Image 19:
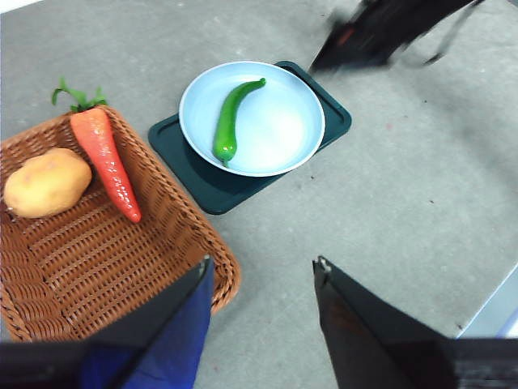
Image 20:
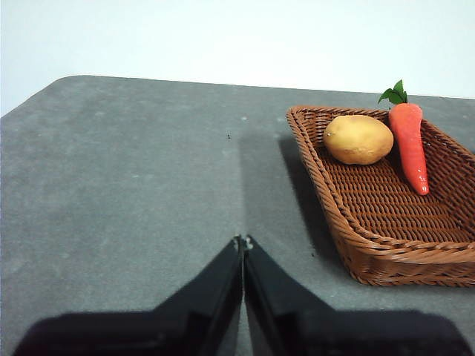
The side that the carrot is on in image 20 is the right.
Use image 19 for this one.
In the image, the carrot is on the left.
